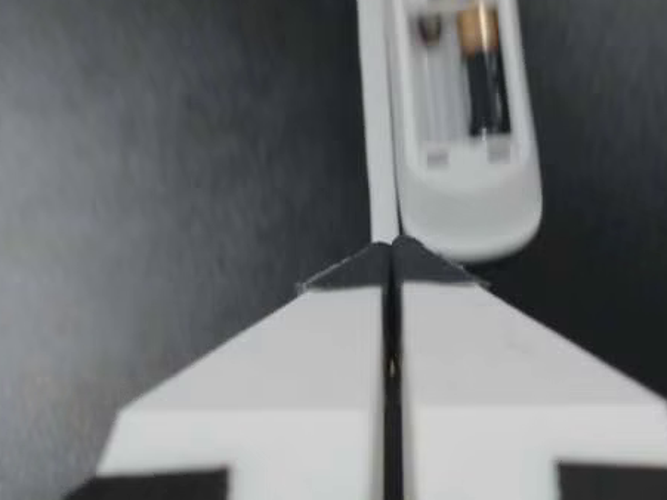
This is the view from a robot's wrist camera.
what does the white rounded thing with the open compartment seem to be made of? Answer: it looks like it's made of plastic.
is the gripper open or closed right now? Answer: it's closed, or very nearly so, with the fingertips together.
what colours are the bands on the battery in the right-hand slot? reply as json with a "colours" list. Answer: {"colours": ["copper", "black"]}
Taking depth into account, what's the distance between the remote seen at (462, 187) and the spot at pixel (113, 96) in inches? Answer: Best guess: 5.3 in.
